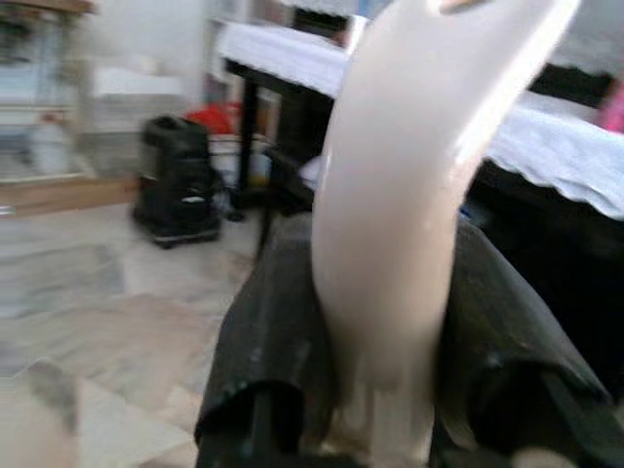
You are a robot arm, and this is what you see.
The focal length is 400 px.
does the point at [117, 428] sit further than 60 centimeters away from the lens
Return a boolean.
true
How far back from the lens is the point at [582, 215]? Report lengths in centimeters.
67.9 centimeters
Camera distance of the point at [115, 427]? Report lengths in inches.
32.9 inches
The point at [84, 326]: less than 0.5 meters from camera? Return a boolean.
false
